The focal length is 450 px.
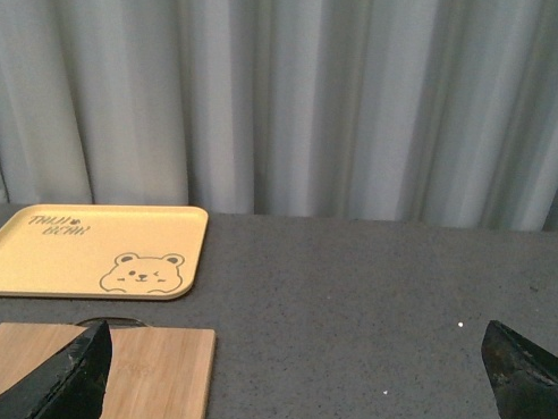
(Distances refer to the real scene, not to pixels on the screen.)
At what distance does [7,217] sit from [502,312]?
74.2cm

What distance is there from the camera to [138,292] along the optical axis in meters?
0.552

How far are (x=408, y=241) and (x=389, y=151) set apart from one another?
140mm

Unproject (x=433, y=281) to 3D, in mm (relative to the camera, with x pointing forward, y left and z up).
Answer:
(601, -202, -94)

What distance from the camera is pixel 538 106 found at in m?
0.689

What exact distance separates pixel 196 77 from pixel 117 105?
12.5cm

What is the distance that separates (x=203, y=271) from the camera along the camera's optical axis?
607 mm

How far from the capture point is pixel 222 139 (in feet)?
2.312

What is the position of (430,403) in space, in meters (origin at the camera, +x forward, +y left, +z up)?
(0.425, -0.142, -0.183)

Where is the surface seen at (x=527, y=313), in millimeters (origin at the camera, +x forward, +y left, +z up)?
(550, -297, -125)

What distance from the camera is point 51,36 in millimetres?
617

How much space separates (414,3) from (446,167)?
25.9 centimetres

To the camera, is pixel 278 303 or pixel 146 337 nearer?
pixel 146 337

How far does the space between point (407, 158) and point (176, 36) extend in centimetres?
38.6

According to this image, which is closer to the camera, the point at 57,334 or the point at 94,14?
the point at 57,334

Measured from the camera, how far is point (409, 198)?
755 mm

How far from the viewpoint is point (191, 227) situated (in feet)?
2.306

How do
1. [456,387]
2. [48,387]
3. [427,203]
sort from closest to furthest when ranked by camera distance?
[48,387]
[456,387]
[427,203]

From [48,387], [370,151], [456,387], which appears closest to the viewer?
[48,387]

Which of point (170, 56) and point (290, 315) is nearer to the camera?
point (290, 315)

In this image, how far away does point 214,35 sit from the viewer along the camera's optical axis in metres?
0.629

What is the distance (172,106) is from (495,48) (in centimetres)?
45.9

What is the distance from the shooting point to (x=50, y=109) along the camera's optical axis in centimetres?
65.4
